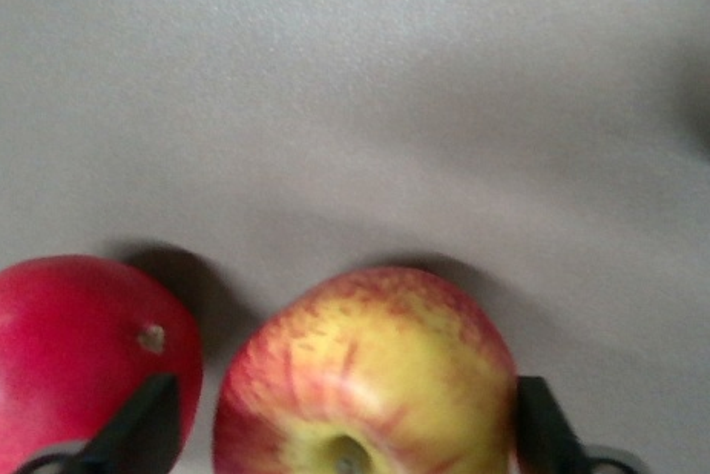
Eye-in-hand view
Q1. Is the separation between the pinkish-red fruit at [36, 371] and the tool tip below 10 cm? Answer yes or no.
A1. yes

